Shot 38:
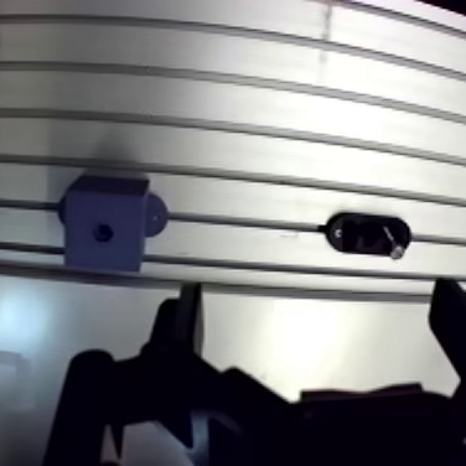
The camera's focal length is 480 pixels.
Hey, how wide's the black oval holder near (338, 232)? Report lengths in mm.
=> Approximately 46 mm
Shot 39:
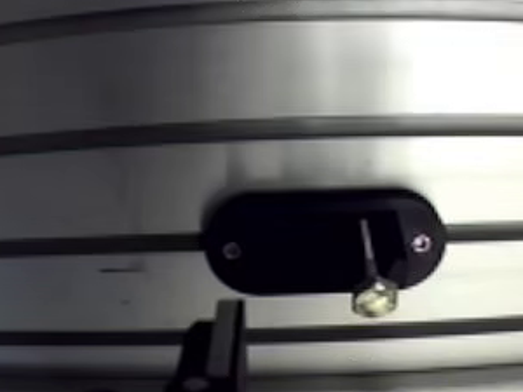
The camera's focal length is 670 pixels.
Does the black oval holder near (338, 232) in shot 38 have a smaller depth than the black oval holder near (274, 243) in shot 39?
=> No
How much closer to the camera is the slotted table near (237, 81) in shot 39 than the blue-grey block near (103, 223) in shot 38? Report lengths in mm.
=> 162 mm
